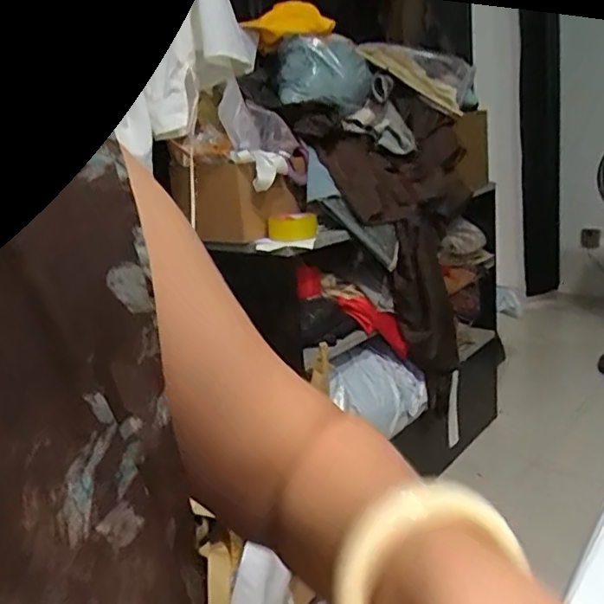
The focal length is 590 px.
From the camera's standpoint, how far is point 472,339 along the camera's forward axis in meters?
1.549

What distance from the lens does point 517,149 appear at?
150.8cm

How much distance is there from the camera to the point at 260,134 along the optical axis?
3.449 ft

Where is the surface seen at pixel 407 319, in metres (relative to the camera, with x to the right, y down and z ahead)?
(0.226, 0.038, 1.275)

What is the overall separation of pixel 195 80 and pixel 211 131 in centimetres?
9.0

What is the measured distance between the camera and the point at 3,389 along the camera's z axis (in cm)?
17.4

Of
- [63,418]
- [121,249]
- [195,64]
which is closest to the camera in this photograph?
[63,418]

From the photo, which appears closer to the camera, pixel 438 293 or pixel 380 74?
pixel 380 74

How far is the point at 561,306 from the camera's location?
2235 millimetres

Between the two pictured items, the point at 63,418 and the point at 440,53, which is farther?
the point at 440,53

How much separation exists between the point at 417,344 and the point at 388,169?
39.2 cm

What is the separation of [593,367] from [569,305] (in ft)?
0.951

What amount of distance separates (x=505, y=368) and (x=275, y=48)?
1382 millimetres

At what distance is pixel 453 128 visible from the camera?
3.622ft

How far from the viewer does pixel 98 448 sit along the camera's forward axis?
0.194m

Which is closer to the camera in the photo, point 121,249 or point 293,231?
point 121,249

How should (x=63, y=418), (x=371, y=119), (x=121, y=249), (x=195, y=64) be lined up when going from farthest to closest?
(x=371, y=119) → (x=195, y=64) → (x=121, y=249) → (x=63, y=418)

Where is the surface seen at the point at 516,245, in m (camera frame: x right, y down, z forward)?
(0.653, -0.173, 1.810)

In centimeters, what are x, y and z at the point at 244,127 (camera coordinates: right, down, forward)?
(-10.1, -30.6, 104.3)

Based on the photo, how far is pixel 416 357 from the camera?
52.25 inches

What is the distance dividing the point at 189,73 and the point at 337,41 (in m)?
0.287

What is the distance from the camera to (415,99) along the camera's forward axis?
1.152m

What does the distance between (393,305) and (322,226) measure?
258 millimetres
